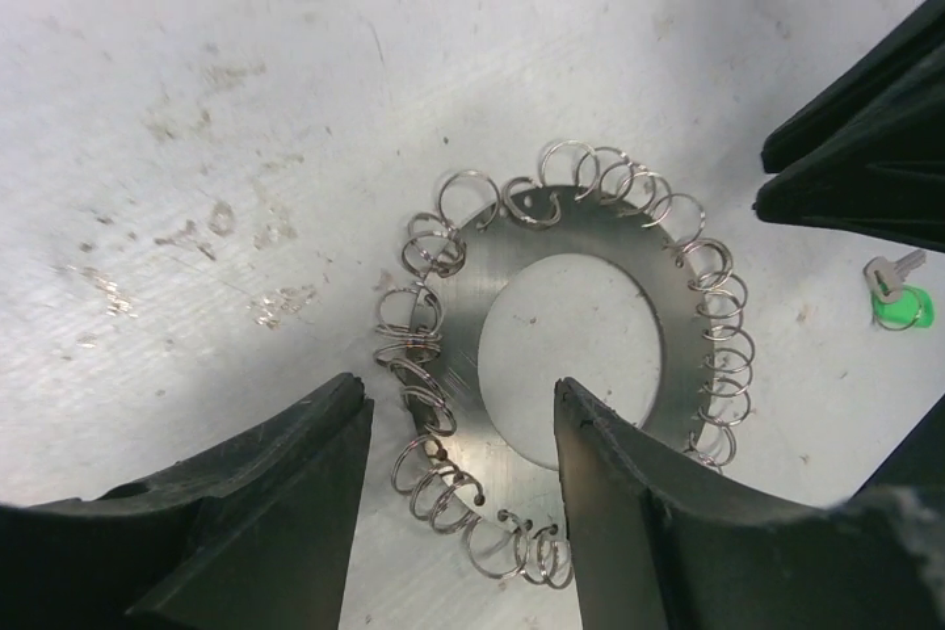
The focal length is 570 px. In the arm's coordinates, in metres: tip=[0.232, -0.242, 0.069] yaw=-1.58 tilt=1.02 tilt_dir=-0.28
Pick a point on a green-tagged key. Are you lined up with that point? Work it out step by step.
Green-tagged key: at (911, 311)
Where the gripper would land if it went straight down: (402, 381)
Gap right in the image ≈ 0.284 m
Gap up in the image ≈ 0.038 m
Image right, in the arm's axes = (cos(yaw), sin(yaw)) = (cos(-1.58), sin(-1.58)) = (-0.009, -1.000)
Image up, in the arm's axes = (-sin(yaw), cos(yaw)) = (1.000, -0.009)
Move = gap right · image right + gap up · image up = 0.284 · (-0.009, -1.000) + 0.038 · (1.000, -0.009) = (0.035, -0.284) m
New position = tip + move = (0.232, -0.242) + (0.035, -0.284) = (0.267, -0.526) m
Length of the move = √(0.035² + (-0.284)²) = 0.286 m
Lined up (within 0.02 m)? 0.286 ≥ 0.02, so no
